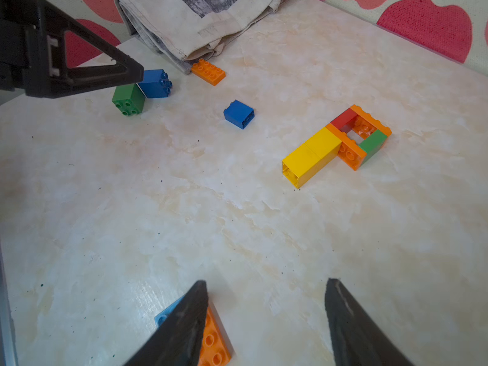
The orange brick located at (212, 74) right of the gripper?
no
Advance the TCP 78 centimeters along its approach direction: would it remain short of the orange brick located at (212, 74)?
no
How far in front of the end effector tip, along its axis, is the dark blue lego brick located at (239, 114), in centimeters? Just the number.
27.1
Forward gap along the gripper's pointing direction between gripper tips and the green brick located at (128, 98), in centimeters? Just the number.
29.1
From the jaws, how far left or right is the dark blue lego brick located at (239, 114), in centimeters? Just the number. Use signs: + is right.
-4.3
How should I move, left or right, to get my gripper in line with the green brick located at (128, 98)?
left
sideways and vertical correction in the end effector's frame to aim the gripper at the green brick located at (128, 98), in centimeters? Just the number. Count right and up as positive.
[-22.6, 4.1]
